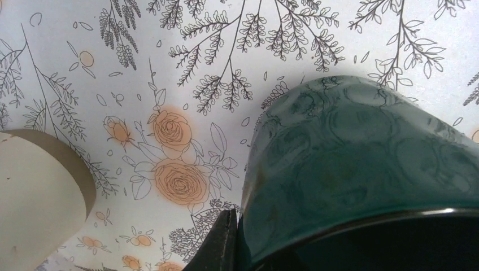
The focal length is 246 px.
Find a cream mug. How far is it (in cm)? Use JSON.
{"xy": [34, 192], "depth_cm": 14.4}
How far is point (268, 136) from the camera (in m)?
0.103
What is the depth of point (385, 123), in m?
0.079
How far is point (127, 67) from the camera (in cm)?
14.3
